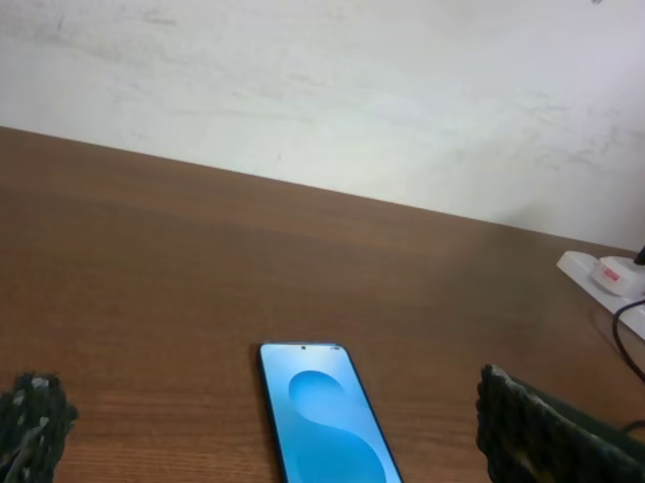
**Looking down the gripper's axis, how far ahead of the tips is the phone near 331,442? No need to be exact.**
12 cm

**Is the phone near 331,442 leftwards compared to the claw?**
no

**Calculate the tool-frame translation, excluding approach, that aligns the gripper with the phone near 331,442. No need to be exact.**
4 cm to the right and 17 cm down

